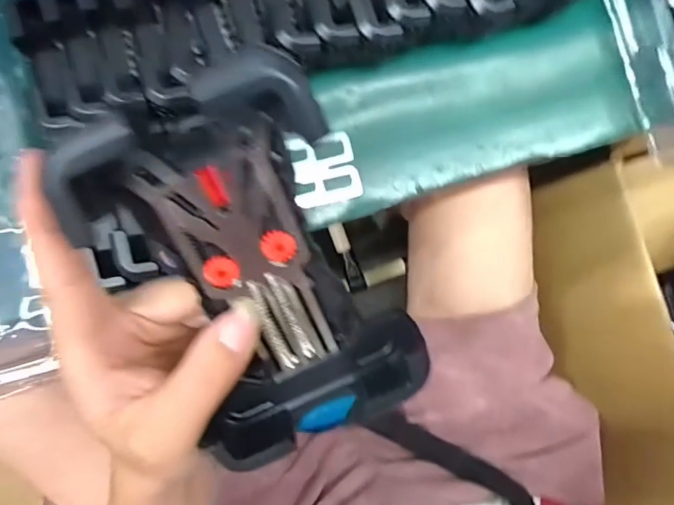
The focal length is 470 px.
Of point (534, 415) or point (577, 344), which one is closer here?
point (534, 415)

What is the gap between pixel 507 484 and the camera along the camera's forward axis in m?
0.444

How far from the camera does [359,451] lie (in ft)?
1.600

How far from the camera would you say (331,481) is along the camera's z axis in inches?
18.31

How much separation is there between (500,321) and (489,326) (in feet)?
0.037

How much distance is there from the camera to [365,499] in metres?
0.436

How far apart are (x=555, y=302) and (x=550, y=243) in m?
0.073

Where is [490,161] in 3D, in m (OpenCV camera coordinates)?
(0.108, -0.064, 0.340)

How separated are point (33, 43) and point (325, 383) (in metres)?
0.279

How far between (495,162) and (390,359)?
0.191 metres

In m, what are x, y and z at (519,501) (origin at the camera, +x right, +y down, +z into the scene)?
(0.165, 0.226, 0.438)

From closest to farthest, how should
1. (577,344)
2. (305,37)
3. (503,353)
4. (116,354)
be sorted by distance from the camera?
1. (116,354)
2. (305,37)
3. (503,353)
4. (577,344)

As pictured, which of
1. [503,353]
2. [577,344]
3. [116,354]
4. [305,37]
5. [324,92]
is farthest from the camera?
[577,344]

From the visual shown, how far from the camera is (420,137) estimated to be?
0.329m

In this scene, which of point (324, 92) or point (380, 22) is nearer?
point (380, 22)

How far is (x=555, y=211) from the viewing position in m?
0.566

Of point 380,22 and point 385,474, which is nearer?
point 380,22

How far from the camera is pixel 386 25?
28.8cm

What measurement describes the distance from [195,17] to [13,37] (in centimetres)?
11.2

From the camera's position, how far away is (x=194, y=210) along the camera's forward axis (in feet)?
0.556

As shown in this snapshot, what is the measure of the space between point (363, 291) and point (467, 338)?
476 millimetres

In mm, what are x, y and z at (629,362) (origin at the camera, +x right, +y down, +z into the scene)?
(328, 123, 548)

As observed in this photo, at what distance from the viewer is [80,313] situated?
0.531 feet
